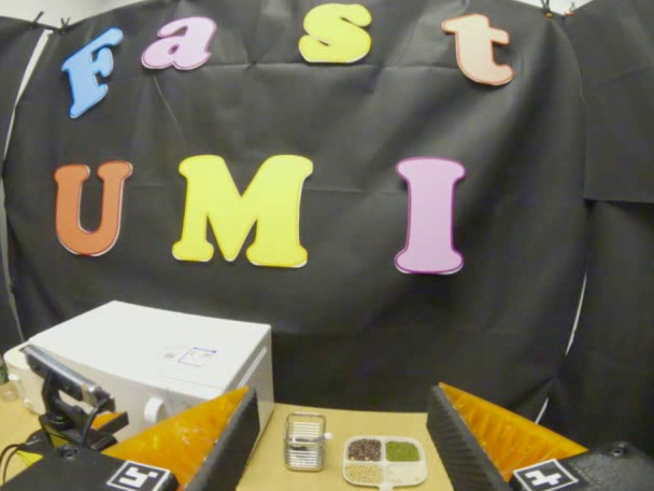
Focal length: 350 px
Q1. How far back from the lens is the point at x=318, y=212?
1: 83 cm
2: 13 cm
3: 24 cm
4: 45 cm
A1. 1

Q2. Estimate depth: the point at x=178, y=76.
1: 172 cm
2: 367 cm
3: 81 cm
4: 38 cm
A2. 3

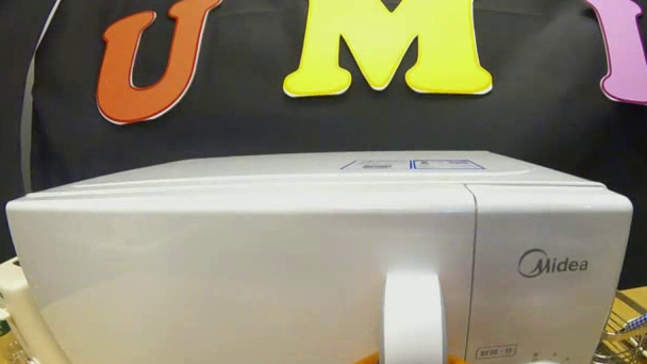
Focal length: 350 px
Q3. How far back from the lens is the point at x=409, y=48?
1: 92 cm
2: 52 cm
3: 161 cm
4: 284 cm
A3. 2

Q4. Estimate depth: the point at x=153, y=226.
1: 13 cm
2: 8 cm
A4. 1

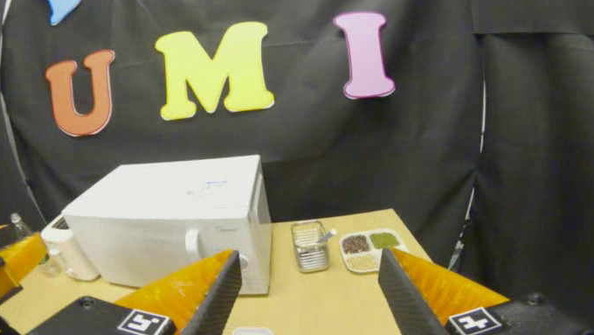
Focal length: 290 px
Q5. How far back from the lens is the point at x=264, y=291?
1: 246 cm
2: 116 cm
3: 54 cm
A5. 3

Q6. Estimate depth: the point at x=280, y=140.
1: 144 cm
2: 85 cm
3: 51 cm
A6. 2

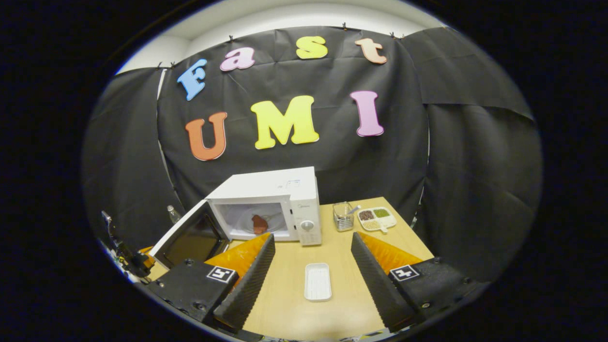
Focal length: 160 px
Q7. How far back from the lens is the point at x=212, y=93?
1: 144 cm
2: 72 cm
3: 36 cm
A7. 2

Q8. Estimate depth: the point at x=402, y=184.
1: 89 cm
2: 46 cm
A8. 1

